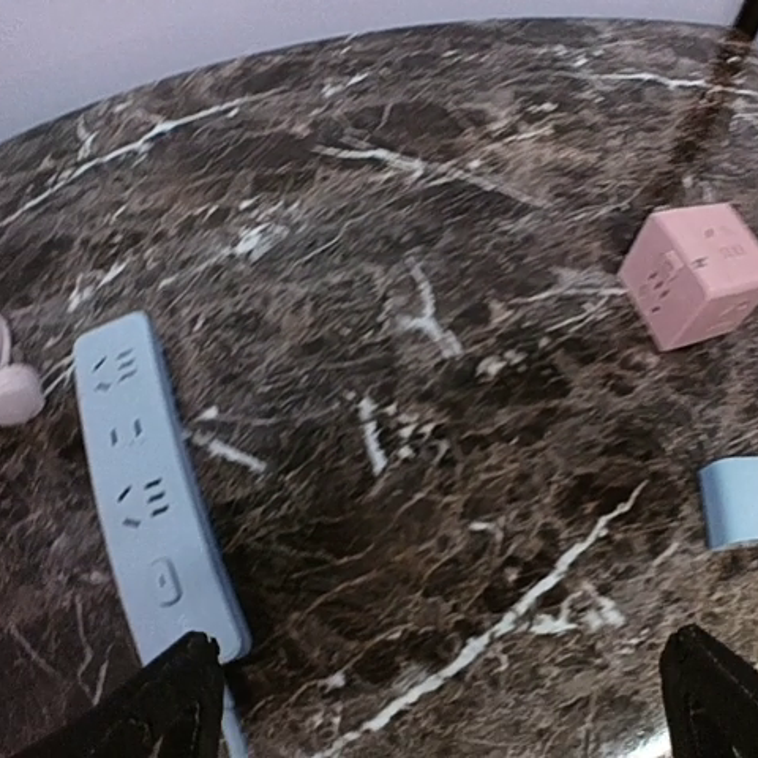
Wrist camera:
**Between saying the power strip is on the photo's right and saying it is on the photo's left, which is the mistake, the second or the first?
A) the first
B) the second**
A) the first

**Making a two-panel strip of the power strip and the light-blue charger block @ [746, 509] arranged as they are in the photo, which panel goes on the right, the power strip or the light-blue charger block @ [746, 509]?
A) the power strip
B) the light-blue charger block**
B) the light-blue charger block

